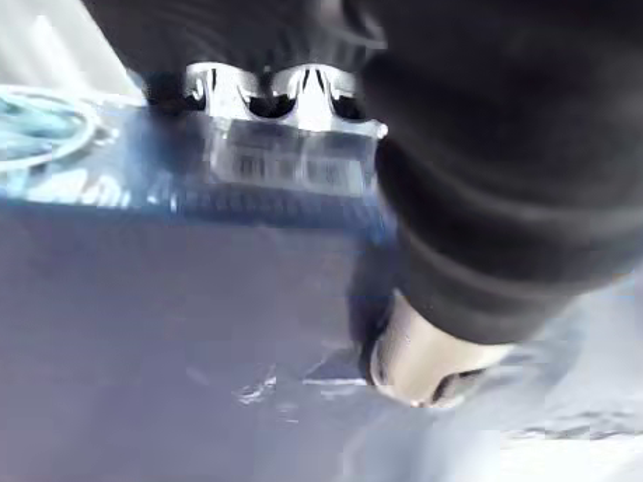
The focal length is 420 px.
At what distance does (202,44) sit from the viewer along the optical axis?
0.067 metres

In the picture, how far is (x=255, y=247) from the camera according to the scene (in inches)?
3.04

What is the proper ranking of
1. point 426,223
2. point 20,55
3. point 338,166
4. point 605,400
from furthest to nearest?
point 20,55, point 605,400, point 338,166, point 426,223

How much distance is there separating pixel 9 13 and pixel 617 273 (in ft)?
1.450

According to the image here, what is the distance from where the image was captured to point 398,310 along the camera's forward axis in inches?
2.96

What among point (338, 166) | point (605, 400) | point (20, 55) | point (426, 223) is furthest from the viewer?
point (20, 55)

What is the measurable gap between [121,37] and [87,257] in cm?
3.6

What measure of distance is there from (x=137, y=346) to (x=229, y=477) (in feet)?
0.154

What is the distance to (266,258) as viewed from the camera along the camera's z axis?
0.078 meters

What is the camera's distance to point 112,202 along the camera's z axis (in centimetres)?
7.5

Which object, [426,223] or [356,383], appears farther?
[356,383]

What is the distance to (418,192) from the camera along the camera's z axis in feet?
0.226

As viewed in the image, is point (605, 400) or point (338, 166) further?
point (605, 400)

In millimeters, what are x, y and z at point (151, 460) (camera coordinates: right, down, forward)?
(-42, 54, 101)

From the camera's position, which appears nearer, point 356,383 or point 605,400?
point 356,383

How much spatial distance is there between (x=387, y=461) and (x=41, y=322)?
86mm

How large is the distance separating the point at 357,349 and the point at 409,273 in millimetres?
24

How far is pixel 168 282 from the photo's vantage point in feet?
0.261

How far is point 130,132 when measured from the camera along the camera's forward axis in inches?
3.61

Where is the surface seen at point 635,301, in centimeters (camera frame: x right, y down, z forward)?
(7.3, 1.4, 9.7)

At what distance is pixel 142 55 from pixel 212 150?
0.074 ft

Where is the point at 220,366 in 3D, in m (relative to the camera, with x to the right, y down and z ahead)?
(-0.021, 0.027, 0.089)

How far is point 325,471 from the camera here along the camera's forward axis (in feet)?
0.351
